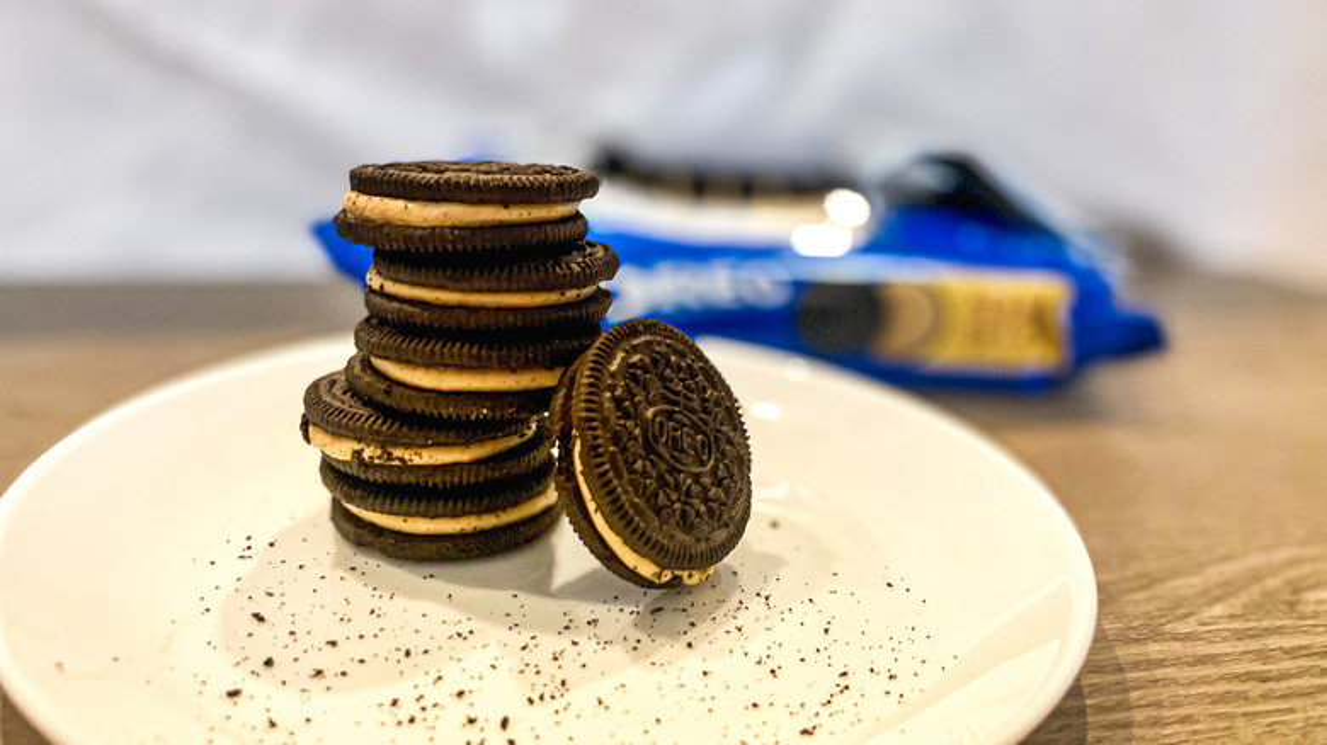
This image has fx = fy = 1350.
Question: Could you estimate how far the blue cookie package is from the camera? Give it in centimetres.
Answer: Roughly 37.7 centimeters

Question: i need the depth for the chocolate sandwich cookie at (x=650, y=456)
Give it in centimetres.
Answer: Roughly 22.7 centimeters

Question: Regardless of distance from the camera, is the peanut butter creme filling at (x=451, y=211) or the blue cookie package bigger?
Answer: The blue cookie package

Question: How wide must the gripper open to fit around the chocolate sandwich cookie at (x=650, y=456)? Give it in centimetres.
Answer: Roughly 4.5 centimeters

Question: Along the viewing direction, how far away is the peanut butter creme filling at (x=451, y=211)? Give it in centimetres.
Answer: Roughly 22.9 centimeters

